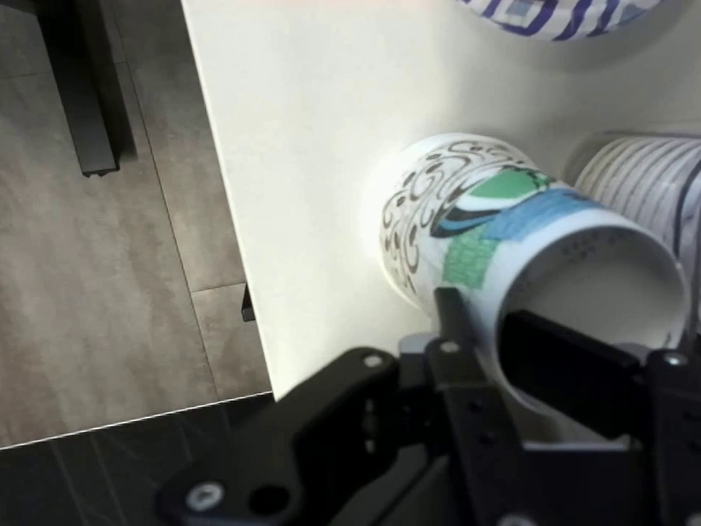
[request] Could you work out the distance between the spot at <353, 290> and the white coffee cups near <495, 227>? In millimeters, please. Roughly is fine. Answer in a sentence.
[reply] Measured in 3D, the distance from the spot at <353, 290> to the white coffee cups near <495, 227> is 128 mm.
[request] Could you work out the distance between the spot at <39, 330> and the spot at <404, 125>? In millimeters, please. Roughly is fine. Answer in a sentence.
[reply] Measured in 3D, the distance from the spot at <39, 330> to the spot at <404, 125> is 1150 mm.
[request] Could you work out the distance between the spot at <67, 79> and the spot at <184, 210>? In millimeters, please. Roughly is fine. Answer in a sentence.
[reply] Measured in 3D, the distance from the spot at <67, 79> to the spot at <184, 210> is 302 mm.
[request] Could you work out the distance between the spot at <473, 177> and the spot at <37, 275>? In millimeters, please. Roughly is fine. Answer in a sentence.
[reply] Measured in 3D, the distance from the spot at <473, 177> to the spot at <37, 275> is 1155 mm.
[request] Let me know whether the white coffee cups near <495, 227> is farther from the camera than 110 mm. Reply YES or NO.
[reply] YES
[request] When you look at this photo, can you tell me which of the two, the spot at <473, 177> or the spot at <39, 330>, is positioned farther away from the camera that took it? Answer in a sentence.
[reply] Of the spot at <473, 177> and the spot at <39, 330>, the camera is farther from the spot at <39, 330>.
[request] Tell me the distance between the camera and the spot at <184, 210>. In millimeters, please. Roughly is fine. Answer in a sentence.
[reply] From the lens, the spot at <184, 210> is about 1119 mm away.
